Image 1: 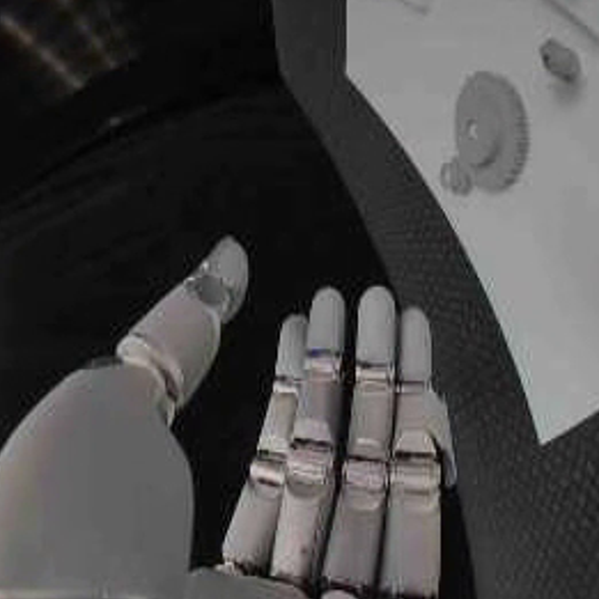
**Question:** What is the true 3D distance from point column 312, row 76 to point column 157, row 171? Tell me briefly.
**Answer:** Close to 63 cm.

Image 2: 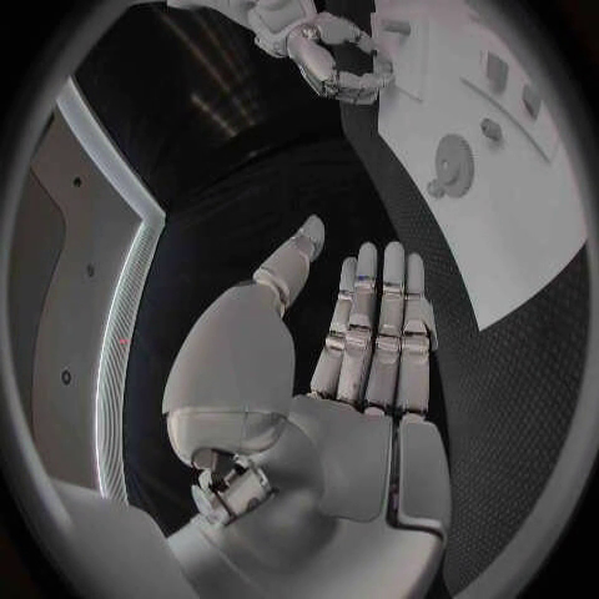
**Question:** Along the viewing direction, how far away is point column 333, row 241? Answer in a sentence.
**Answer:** The camera is 70 cm from point column 333, row 241.

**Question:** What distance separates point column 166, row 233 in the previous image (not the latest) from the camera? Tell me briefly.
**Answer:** Looks like 82 cm.

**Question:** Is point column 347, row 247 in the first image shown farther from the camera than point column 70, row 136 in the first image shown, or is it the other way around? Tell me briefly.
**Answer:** Probably point column 70, row 136 in the first image shown.

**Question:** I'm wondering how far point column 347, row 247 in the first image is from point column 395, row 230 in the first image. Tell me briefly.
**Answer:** Roughly 35 cm.

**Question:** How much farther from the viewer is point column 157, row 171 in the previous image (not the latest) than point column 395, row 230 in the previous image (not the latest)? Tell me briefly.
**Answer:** Close to 57 cm.

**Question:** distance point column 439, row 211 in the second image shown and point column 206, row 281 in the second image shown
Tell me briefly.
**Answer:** ~97 cm

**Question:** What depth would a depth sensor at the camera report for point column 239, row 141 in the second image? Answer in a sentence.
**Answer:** I'd estimate 96 cm.

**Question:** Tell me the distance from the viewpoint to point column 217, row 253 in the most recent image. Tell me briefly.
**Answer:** Maybe 87 cm.

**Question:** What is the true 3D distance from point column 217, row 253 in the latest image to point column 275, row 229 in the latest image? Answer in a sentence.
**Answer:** The distance is about 35 cm.

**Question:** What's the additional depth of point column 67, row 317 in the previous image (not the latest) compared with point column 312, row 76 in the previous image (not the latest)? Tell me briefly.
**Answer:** Close to 12 cm.

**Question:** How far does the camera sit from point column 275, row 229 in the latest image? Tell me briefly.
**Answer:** Looks like 82 cm.

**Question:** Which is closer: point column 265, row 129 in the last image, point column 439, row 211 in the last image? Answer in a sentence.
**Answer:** I'd say point column 439, row 211 in the last image.

